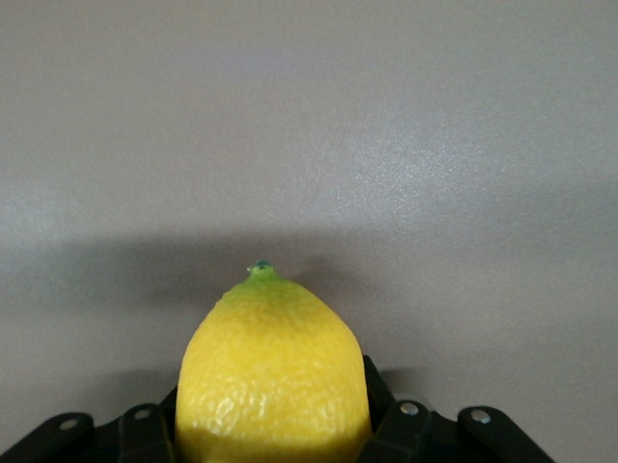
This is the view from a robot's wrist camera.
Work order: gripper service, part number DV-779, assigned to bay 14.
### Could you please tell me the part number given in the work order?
DV-779

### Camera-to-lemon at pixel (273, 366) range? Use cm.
Seen from the camera, the lemon at pixel (273, 366) lies at a depth of 10.1 cm.

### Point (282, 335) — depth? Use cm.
Seen from the camera, point (282, 335) lies at a depth of 10.7 cm.

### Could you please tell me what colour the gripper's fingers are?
Black

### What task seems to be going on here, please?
Gripping or picking up a lemon

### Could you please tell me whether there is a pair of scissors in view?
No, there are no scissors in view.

